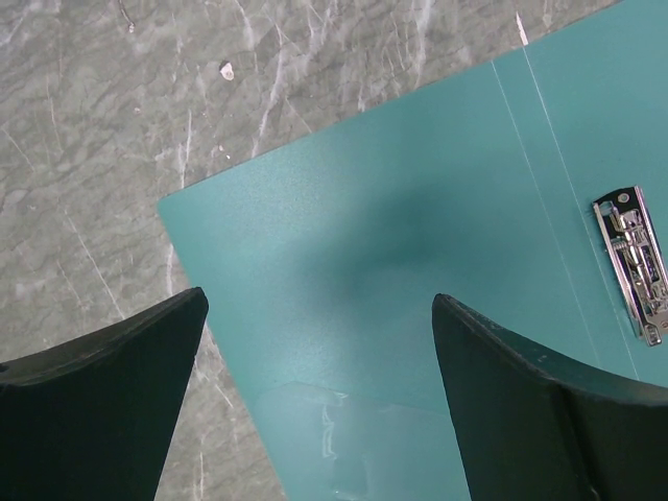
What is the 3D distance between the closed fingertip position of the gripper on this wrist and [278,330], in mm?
135

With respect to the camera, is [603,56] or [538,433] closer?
[538,433]

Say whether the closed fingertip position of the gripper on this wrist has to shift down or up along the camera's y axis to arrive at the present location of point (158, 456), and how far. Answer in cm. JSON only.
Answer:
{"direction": "down", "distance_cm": 3.9}

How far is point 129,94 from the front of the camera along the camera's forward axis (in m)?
0.263

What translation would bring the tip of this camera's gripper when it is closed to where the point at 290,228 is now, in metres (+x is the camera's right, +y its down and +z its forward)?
(-0.021, -0.034, 0.119)

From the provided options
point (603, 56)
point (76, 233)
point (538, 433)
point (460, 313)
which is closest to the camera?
point (538, 433)

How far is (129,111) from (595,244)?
314 millimetres

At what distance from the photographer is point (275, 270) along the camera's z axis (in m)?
0.271

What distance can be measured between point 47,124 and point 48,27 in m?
0.061

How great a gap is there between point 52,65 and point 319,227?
0.203m

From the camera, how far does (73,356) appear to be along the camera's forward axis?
0.277ft

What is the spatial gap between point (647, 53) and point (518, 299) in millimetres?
169

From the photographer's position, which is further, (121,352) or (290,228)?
(290,228)

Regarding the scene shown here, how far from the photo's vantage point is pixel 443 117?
0.256 m

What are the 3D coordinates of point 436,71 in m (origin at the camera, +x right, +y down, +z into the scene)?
(0.065, -0.113, 0.254)

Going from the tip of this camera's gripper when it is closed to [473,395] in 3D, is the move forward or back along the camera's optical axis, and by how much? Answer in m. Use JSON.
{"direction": "back", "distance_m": 0.043}

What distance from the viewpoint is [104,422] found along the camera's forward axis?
3.38 inches

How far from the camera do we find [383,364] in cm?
27.5

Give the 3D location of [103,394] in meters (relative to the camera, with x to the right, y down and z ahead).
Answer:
(-0.048, 0.030, 0.086)

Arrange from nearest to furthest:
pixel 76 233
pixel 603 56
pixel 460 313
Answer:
pixel 460 313 → pixel 603 56 → pixel 76 233

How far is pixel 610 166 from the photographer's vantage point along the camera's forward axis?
0.837 feet

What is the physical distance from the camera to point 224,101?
261 mm

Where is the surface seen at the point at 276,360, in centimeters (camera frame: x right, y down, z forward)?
(-3.8, 7.3, 27.8)

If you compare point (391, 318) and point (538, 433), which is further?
point (391, 318)

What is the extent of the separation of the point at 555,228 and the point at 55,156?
0.331 meters

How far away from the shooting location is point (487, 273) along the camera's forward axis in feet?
0.872

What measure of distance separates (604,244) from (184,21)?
0.998 ft
